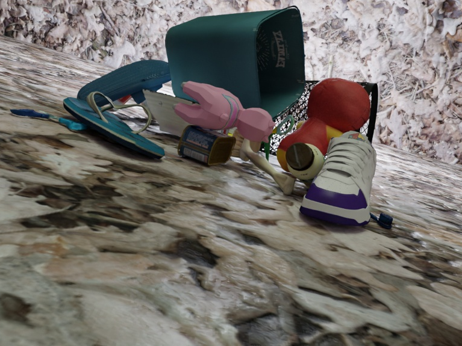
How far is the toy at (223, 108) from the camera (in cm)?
91.1
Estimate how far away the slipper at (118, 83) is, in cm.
115.4
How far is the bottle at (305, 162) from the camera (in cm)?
87.3
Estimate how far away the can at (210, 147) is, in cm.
91.5
